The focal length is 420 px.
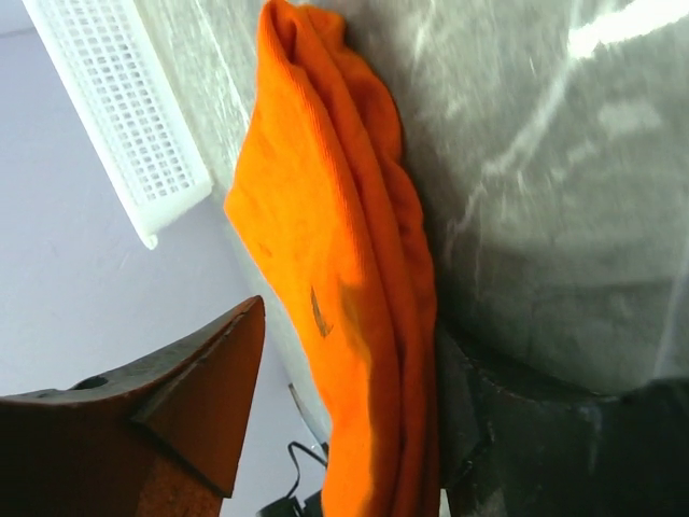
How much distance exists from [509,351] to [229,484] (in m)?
0.082

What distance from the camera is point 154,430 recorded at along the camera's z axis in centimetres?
6.9

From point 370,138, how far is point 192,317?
727 mm

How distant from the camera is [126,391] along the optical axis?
7.0cm

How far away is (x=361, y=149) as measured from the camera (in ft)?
0.349

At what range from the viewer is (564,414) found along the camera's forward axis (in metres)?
0.042

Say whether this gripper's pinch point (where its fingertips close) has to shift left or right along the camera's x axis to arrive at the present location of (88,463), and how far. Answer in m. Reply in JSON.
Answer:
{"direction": "left", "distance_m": 0.030}

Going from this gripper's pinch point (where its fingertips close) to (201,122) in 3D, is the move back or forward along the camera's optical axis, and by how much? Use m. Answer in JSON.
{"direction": "forward", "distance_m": 0.283}

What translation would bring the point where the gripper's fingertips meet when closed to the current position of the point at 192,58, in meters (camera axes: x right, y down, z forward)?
(-0.125, -0.179, 0.192)

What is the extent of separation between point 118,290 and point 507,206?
2.486 feet

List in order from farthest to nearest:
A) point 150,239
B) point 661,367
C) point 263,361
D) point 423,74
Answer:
point 263,361 > point 150,239 > point 423,74 > point 661,367

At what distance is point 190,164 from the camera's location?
1.715ft

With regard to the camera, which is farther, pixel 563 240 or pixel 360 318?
pixel 360 318

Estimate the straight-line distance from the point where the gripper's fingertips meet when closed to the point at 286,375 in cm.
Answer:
73.3

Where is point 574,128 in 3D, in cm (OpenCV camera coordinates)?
(3.8, -2.2, 7.1)

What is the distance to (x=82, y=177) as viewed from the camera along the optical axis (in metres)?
0.675

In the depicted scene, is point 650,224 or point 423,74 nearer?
point 650,224

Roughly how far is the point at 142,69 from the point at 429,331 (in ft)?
1.716

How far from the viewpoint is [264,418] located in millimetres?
836

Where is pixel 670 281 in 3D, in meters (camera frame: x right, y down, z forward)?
(0.051, 0.004, 0.067)

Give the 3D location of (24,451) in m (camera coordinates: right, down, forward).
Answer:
(-0.037, 0.022, 0.047)

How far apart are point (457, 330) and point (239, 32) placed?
0.595ft

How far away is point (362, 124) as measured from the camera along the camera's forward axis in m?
0.108

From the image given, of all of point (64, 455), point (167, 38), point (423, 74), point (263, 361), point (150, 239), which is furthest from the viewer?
point (263, 361)

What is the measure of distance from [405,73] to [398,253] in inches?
1.78

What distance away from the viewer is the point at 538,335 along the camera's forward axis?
102 millimetres

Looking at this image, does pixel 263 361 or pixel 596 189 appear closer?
pixel 596 189
